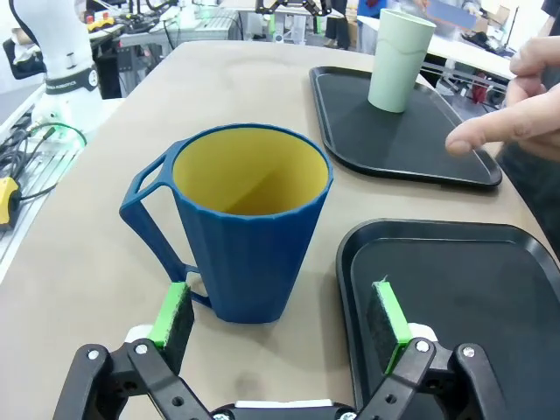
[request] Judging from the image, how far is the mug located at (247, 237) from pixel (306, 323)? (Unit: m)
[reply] roughly 0.116 m
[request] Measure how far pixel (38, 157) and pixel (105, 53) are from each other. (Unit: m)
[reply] Around 1.756 m.
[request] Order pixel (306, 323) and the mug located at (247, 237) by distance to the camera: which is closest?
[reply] the mug located at (247, 237)
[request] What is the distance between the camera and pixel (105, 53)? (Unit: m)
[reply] 1.797 m, roughly.
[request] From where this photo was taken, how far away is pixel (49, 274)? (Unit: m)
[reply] Looks like 0.224 m.
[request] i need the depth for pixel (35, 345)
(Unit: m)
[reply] Depth: 0.176 m.
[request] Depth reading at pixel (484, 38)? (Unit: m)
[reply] It's 3.096 m away.
